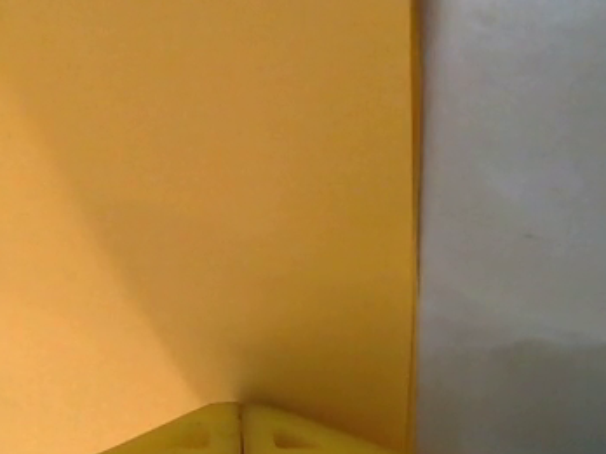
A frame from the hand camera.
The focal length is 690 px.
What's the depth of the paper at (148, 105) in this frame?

About 0.082 m.

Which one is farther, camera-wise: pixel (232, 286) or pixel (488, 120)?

Pixel (232, 286).

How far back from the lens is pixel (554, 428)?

About 0.073 m.

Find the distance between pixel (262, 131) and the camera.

About 0.076 m.

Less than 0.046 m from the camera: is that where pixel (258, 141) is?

No.

